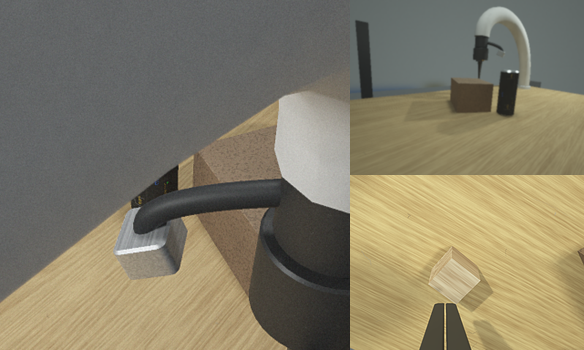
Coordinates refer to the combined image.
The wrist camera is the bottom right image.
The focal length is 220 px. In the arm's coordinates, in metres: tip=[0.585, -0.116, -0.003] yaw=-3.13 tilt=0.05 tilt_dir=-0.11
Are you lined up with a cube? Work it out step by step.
Cube: at (454, 275)
Going straight down, the gripper lands at: (446, 285)
Error right in the picture ≈ 0.006 m
Error up in the picture ≈ 0.009 m
Picture right, in the arm's axes = (cos(yaw), sin(yaw)) = (cos(-3.13), sin(-3.13)) = (-1.000, -0.012)
Picture up, in the arm's axes = (-sin(yaw), cos(yaw)) = (0.012, -1.000)
Move = error right * picture right + error up * picture up = 0.006 * (-1.000, -0.012) + 0.009 * (0.012, -1.000) = (-0.006, -0.009) m
New position = tip + move = (0.585, -0.116) + (-0.006, -0.009) = (0.579, -0.125) m
Distance to move = sqrt((-0.006)^2 + (-0.009)^2) = 0.011 m
Lined up (within 0.02 m)? 0.011 < 0.02, so yes
